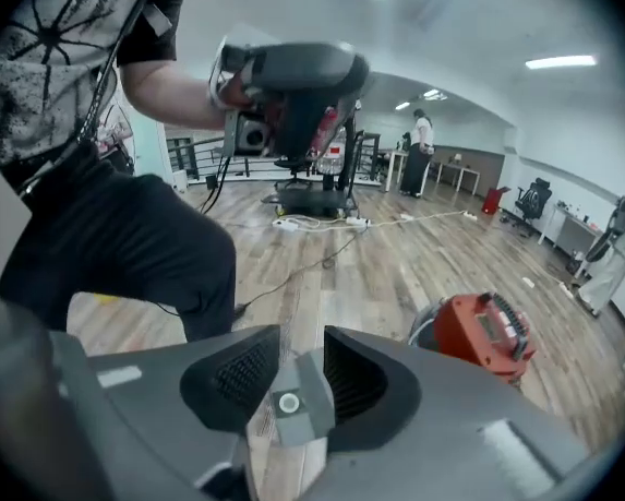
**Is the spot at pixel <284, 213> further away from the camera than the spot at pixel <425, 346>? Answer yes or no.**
Yes.

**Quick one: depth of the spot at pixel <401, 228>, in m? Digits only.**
1.57

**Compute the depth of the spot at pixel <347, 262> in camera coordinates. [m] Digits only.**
1.05

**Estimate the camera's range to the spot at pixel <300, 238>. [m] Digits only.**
1.24

